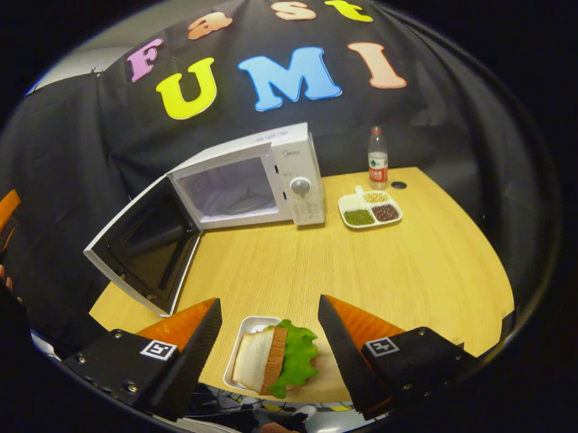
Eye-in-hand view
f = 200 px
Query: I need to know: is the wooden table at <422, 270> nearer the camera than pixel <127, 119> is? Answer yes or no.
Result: yes
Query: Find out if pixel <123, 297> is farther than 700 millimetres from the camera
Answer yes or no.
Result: no
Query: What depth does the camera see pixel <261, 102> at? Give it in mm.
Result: 602
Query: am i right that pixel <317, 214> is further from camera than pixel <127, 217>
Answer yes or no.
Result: yes
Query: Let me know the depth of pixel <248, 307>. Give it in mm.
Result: 291
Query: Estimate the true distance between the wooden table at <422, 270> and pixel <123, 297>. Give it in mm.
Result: 713
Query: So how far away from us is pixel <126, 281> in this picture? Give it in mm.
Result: 214
